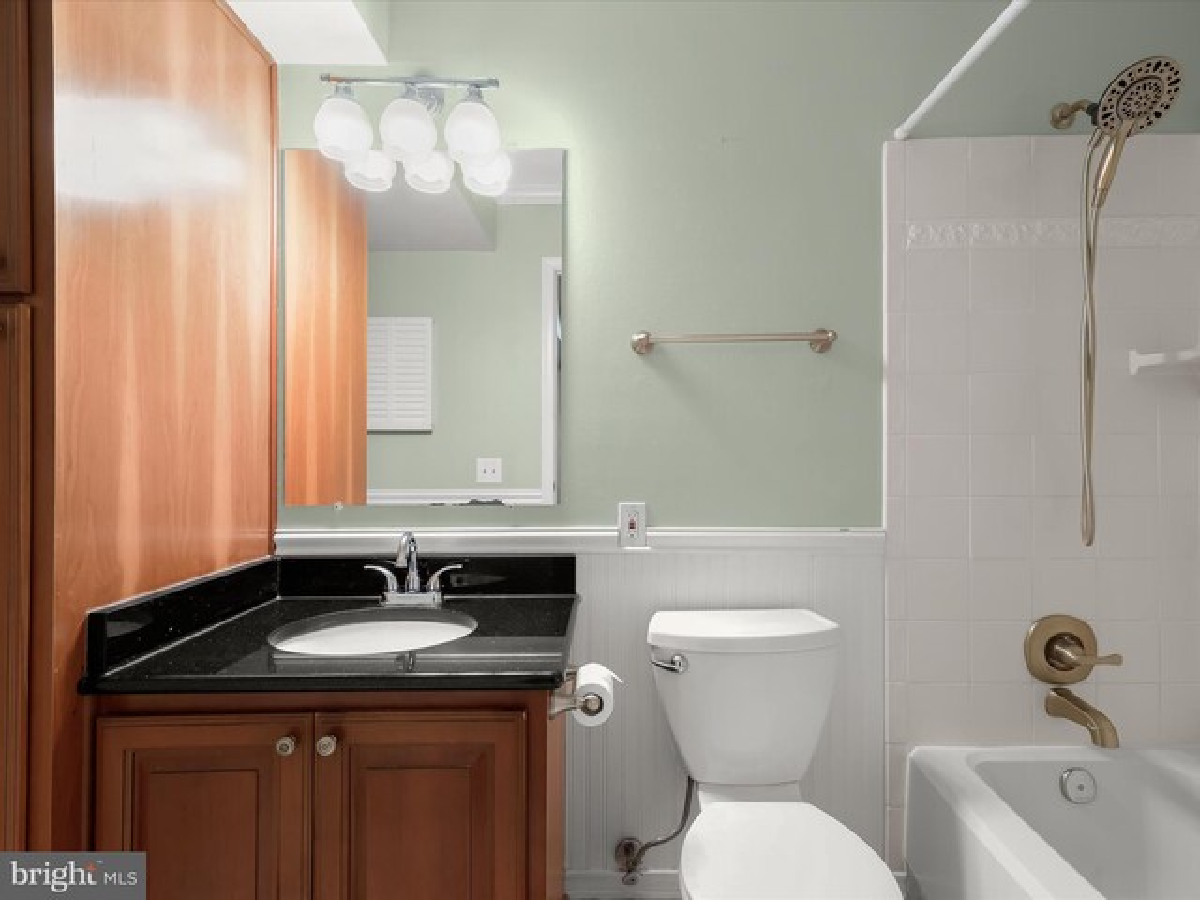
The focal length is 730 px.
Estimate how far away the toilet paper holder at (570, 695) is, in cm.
125.5
